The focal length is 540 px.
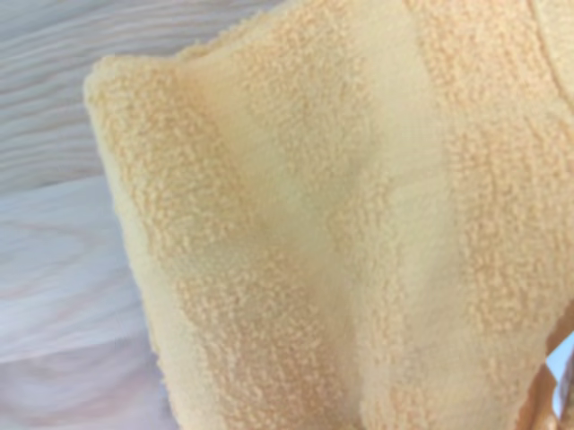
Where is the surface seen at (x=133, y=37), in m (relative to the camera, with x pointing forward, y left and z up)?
(0.178, 0.053, 0.059)

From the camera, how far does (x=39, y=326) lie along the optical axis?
0.568ft

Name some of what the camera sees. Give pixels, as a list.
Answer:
- yellow cloth (315, 224)

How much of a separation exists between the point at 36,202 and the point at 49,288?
0.028 meters

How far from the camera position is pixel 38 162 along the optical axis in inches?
7.02

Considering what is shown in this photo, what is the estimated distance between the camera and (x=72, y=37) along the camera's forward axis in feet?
0.588

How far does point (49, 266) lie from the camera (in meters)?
0.175

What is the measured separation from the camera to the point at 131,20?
0.584ft

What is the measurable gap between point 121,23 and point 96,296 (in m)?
0.089

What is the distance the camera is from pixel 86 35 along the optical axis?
0.179 metres

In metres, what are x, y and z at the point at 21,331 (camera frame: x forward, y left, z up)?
(0.173, 0.087, -0.036)

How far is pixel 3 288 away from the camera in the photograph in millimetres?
175

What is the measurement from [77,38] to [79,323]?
94mm

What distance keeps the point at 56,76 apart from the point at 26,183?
37 millimetres

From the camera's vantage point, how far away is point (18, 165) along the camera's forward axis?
0.586 ft
